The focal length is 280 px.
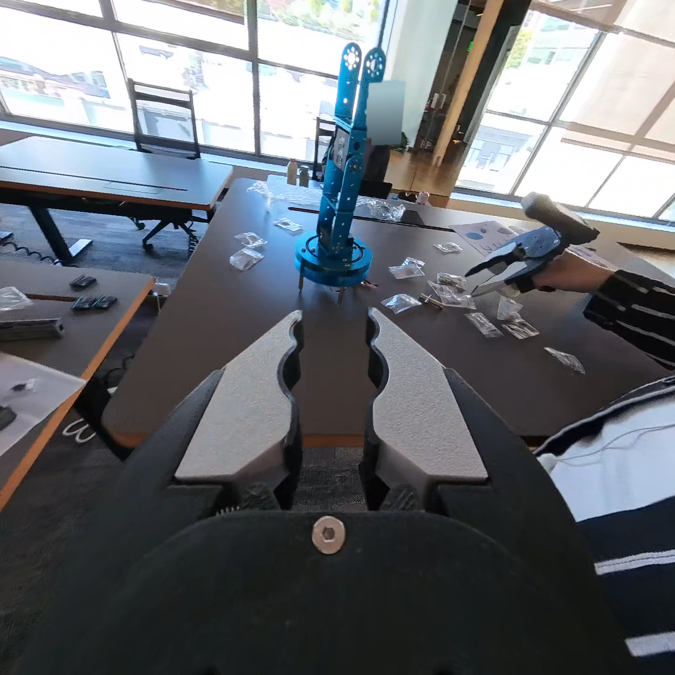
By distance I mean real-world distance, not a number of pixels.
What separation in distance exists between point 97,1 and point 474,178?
411.5cm

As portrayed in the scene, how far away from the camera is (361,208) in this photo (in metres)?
0.77

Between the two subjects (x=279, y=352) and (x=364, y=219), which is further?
(x=364, y=219)

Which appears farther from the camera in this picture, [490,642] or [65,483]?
[65,483]

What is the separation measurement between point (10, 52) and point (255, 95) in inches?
85.36

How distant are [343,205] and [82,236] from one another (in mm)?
2828

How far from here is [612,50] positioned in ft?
9.51

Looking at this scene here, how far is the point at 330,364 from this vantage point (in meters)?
0.37

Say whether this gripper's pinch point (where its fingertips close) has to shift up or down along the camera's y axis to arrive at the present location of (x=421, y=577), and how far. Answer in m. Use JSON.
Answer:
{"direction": "down", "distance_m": 0.053}

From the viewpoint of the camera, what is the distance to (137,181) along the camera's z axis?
5.133ft

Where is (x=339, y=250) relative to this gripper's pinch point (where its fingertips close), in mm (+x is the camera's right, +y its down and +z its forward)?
(3, -112, 258)

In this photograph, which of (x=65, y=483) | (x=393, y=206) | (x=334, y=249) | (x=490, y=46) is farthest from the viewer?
(x=490, y=46)

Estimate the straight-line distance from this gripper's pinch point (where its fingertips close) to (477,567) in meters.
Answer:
0.12

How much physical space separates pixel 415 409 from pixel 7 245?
10.189ft

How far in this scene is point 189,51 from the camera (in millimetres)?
2667

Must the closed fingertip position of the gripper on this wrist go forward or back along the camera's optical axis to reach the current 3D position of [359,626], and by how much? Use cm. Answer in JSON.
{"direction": "back", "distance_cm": 11.2}

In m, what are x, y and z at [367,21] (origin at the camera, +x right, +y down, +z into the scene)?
(0.284, -2.950, 2.645)

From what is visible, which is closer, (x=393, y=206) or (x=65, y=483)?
(x=393, y=206)

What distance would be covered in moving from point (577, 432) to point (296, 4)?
384.1 cm

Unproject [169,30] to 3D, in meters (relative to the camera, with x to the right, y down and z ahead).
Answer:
(-1.523, -2.780, 2.563)

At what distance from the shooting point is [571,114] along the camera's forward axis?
3.27 meters

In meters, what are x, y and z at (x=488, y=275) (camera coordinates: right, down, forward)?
(0.326, -0.134, 0.613)

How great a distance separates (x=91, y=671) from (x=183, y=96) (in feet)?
9.66

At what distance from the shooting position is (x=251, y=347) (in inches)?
4.13

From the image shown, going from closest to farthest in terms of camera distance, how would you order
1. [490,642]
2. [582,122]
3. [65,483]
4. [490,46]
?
[490,642] → [65,483] → [490,46] → [582,122]

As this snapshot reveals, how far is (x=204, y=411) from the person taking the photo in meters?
0.08

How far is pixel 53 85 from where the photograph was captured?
2766 mm
